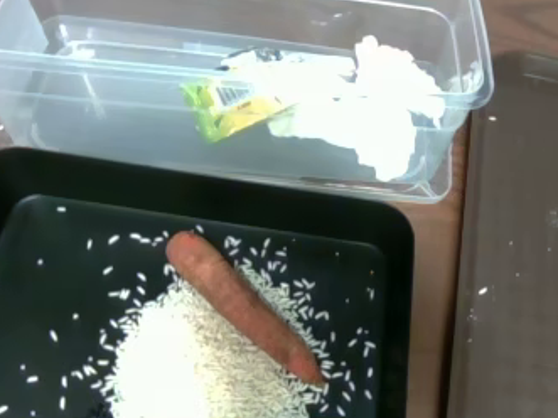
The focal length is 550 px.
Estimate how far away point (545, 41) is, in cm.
51.5
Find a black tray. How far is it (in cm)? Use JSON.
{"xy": [39, 201], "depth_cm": 35.8}
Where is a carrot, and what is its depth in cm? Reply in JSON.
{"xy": [199, 265], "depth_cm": 32.1}
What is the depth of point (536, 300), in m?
0.38
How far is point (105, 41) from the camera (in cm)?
43.3
